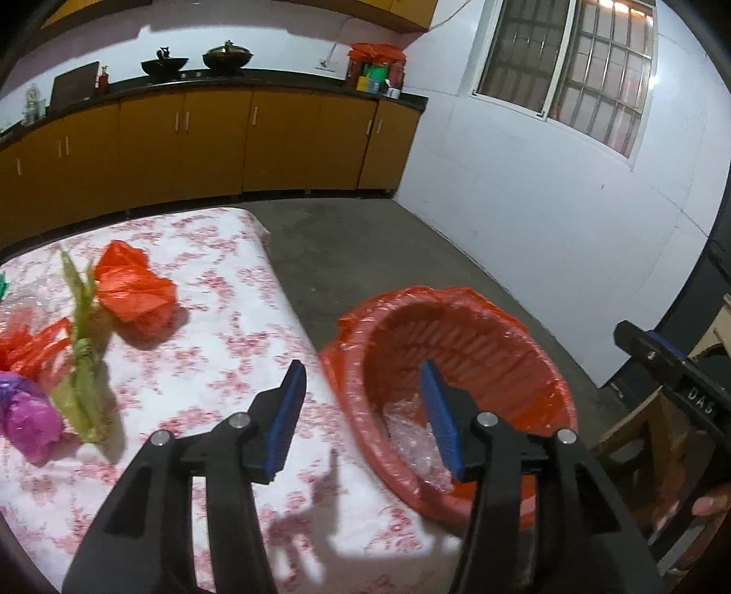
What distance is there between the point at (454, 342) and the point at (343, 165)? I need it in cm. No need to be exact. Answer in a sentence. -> The point at (454, 342) and the point at (343, 165) are 166 cm apart.
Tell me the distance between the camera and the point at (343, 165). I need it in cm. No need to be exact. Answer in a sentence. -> Looking through the camera, the point at (343, 165) is about 171 cm away.
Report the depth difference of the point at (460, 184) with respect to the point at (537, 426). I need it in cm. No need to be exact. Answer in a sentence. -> The depth of the point at (460, 184) minus the depth of the point at (537, 426) comes out to 131 cm.
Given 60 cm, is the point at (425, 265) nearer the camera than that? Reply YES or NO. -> NO
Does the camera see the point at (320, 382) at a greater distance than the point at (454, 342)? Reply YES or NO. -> NO
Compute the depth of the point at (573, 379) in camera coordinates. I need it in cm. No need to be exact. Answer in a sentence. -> The camera is separated from the point at (573, 379) by 101 cm.
